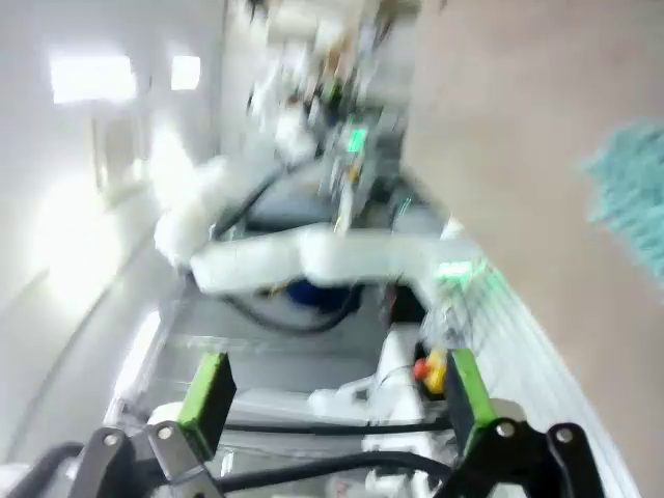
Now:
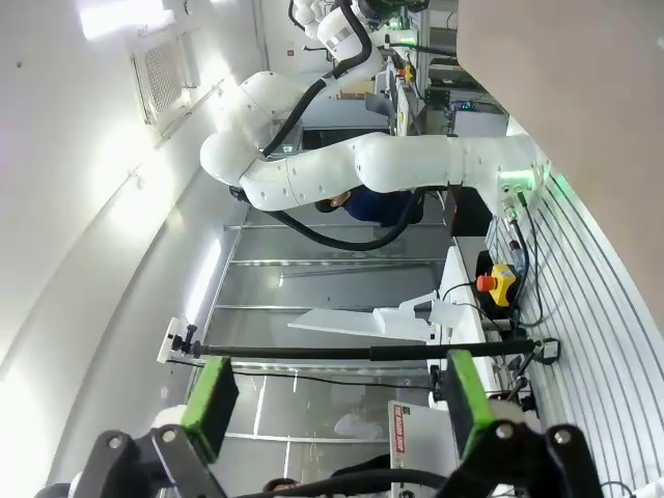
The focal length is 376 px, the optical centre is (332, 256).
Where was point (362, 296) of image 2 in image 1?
[297, 381]
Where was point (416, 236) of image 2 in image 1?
[352, 327]
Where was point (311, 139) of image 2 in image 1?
[254, 224]
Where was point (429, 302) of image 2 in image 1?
[367, 385]
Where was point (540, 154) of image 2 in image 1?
[477, 249]
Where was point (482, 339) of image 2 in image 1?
[420, 421]
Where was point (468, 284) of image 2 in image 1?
[408, 367]
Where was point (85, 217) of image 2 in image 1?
[32, 269]
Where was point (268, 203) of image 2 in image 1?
[216, 282]
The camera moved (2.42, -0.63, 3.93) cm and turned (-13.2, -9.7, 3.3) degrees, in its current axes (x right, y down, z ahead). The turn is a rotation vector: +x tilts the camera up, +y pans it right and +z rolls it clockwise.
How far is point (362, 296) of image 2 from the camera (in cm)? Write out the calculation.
In image 1: (297, 381)
Lens distortion: small
With the camera's turn undone = (297, 381) rotated by (13.2, 9.7, -3.3) degrees = (366, 290)
Disparity in y = 290 - 296 = -6 px, too small to triangulate
Depth by eye: about 369.6 cm
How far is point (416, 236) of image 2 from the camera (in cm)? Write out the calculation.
In image 1: (352, 327)
Lens distortion: small
With the camera's turn undone = (352, 327) rotated by (13.2, 9.7, -3.3) degrees = (418, 237)
Disparity in x = 418 - 416 = 2 px, too small to triangulate
Depth by eye: about 421.9 cm
